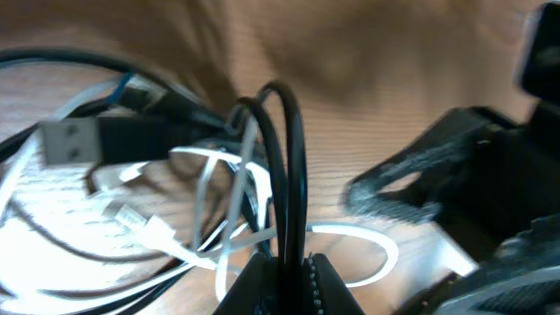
Q1. please estimate depth for point (168, 109)
A1. 0.129 metres

Q2. Find how much deeper point (169, 246) is than point (547, 64) in this image.
A2. 0.039 metres

Q3. what depth is point (445, 162) at
A3. 0.157 metres

